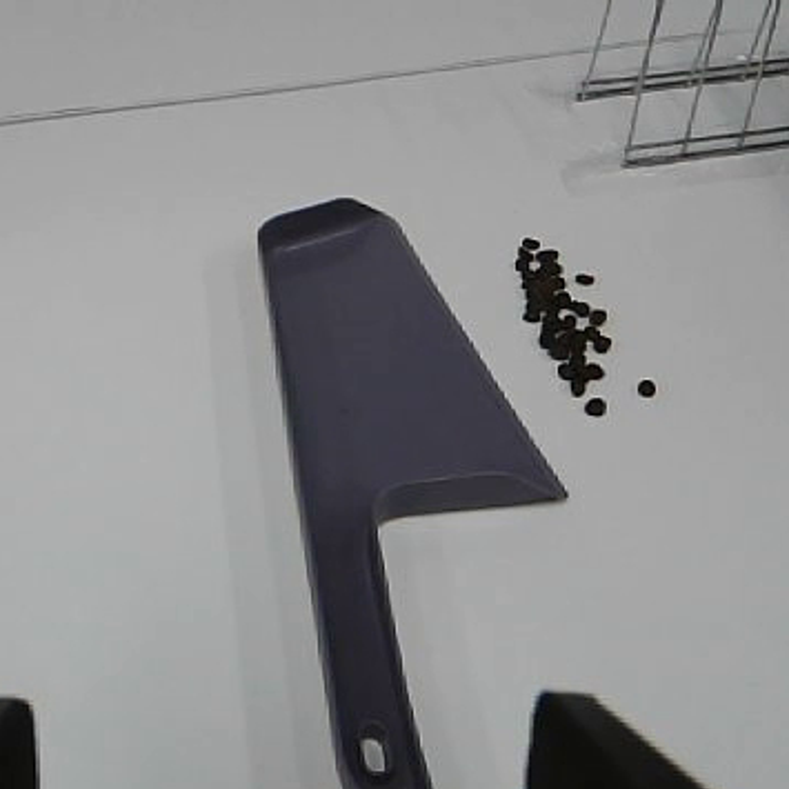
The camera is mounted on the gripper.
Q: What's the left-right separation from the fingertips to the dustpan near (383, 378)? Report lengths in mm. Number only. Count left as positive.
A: -55
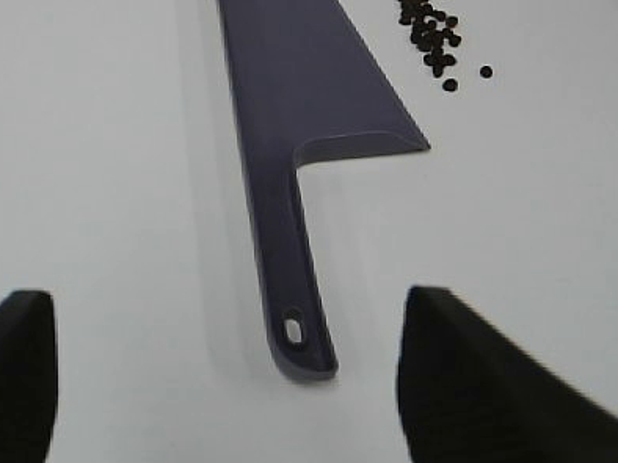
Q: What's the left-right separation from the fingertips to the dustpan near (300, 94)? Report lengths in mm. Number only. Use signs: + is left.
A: -53
